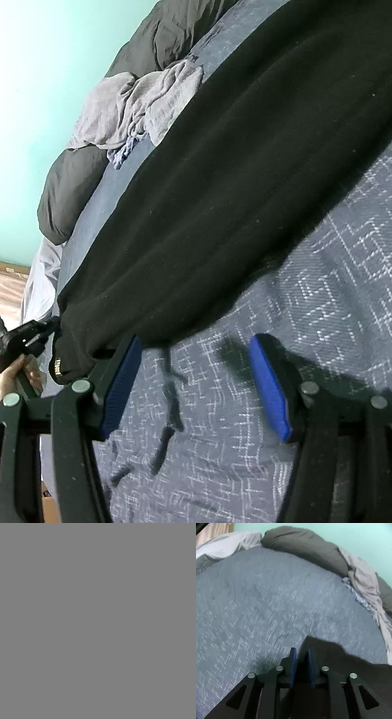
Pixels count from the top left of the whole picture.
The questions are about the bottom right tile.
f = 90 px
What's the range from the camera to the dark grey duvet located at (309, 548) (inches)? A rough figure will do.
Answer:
17in
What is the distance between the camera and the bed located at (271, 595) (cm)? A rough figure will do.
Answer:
24cm
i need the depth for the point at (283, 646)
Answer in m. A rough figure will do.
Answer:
0.17m
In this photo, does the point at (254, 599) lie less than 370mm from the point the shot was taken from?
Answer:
Yes
